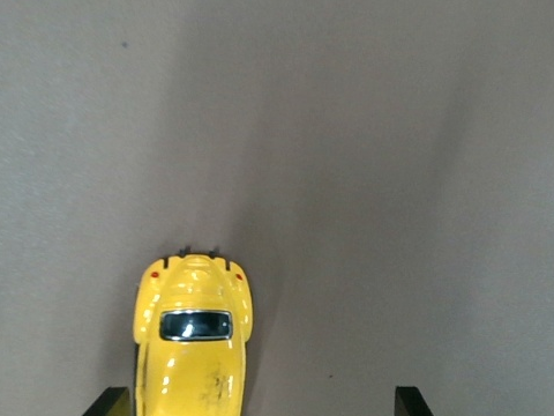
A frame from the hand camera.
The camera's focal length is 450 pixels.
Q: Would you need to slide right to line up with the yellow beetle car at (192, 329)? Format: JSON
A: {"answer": false}
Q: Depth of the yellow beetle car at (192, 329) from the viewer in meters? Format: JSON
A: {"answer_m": 0.163}
